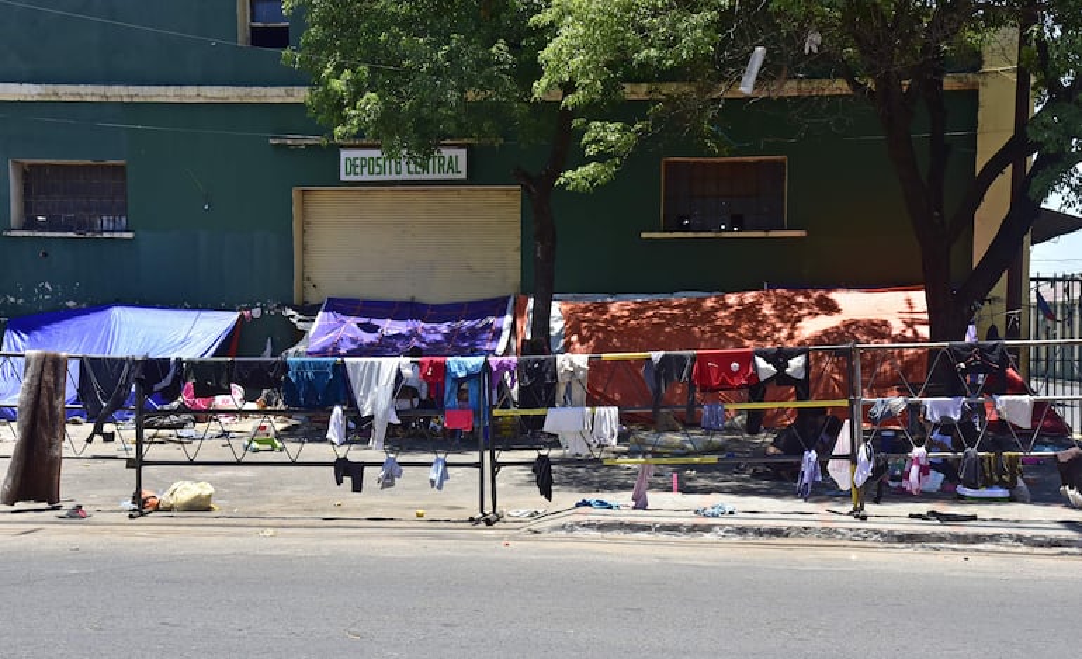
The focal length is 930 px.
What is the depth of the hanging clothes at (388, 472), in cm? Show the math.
Endpoints: (394, 455), (382, 489)
Physical span ≈ 38.0 cm
Span in the image = √((394 - 382)² + (489 - 455)²) = 36 px
Distance from the camera = focal length × physical span / span in the image = 930 × 38.0 / 36 = 981.7 cm
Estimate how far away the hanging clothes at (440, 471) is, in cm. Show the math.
Endpoints: (439, 456), (438, 490)
Physical span ≈ 36.0 cm
Span in the image = √((439 - 438)² + (490 - 456)²) = 34 px
Distance from the camera = focal length × physical span / span in the image = 930 × 36.0 / 34 = 984.7 cm
